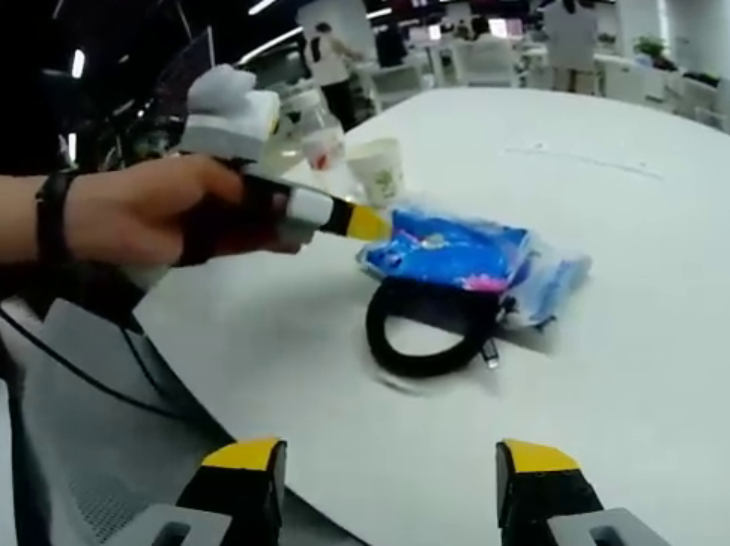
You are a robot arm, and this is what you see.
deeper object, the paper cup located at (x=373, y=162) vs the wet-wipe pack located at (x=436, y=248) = paper cup
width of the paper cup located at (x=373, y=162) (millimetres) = 61
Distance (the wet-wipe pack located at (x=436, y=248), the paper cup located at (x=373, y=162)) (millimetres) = 170
